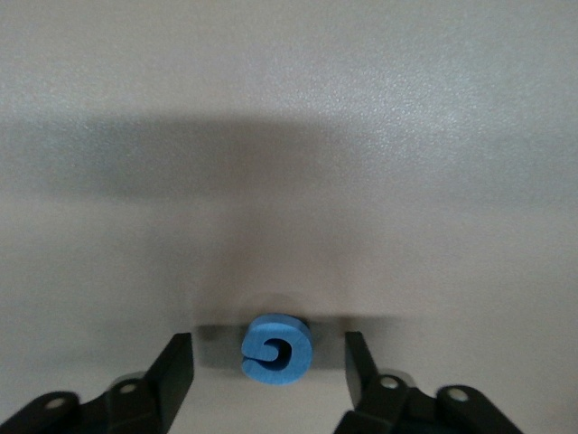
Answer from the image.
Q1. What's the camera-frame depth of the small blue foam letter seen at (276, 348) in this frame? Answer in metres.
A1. It's about 0.14 metres away.

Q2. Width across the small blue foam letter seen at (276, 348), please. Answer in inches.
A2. Something like 1 inch.

